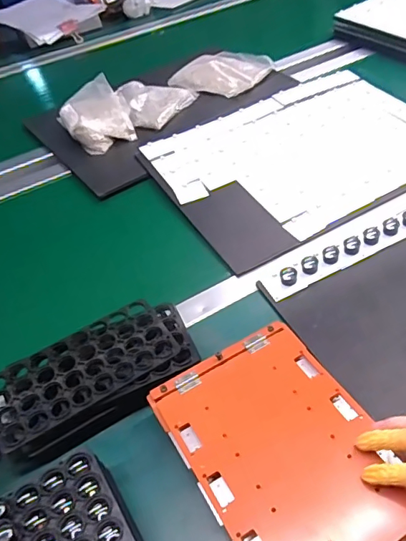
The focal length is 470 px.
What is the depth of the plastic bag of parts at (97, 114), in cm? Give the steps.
Edges: (91, 80), (135, 141)
Physical size ≈ 14.1 cm
Size in the image = √((135 − 91)² + (141 − 80)²) = 75 px
Depth = focal length × physical size / size in the image = 470 × 14.1 / 75 = 88.4 cm
